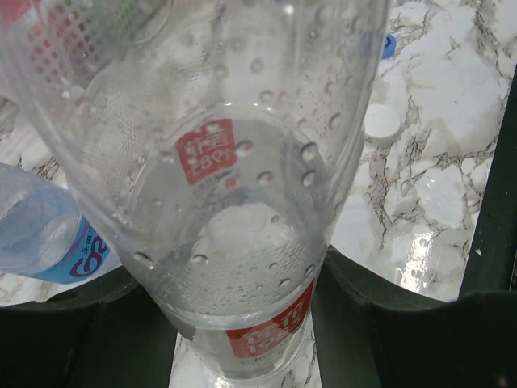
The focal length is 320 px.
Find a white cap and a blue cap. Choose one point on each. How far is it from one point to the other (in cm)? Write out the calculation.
White cap: pixel (381, 119), depth ≈ 28.8 cm
Blue cap: pixel (390, 52), depth ≈ 32.9 cm
Difference in the image plane ≈ 8.5 cm
Depth difference = 32.9 − 28.8 = 4.1 cm
Distance = √(difference in the image plane² + depth difference²) = √(8.5² + 4.1²) = 9.4 cm
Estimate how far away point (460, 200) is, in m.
0.257
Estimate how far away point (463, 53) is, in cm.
32.2
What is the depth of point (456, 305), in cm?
4.0
